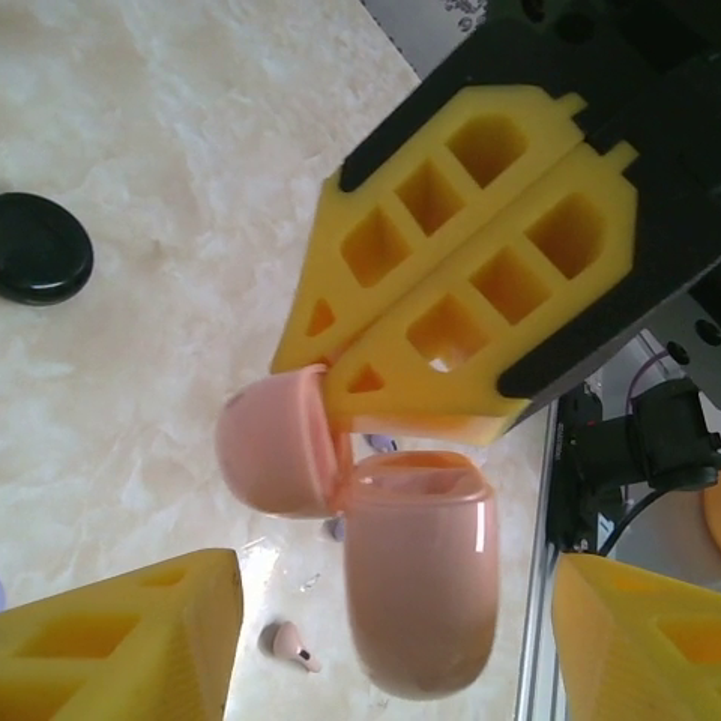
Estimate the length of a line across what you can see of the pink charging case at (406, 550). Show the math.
True span ≈ 5.0 cm
Edge pixels: (278, 376), (488, 660)
Span in the image = sqrt((488 - 278)^2 + (660 - 376)^2) = 353 px
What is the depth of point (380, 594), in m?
0.077
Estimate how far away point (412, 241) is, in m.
0.094
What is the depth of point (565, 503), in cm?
52.1
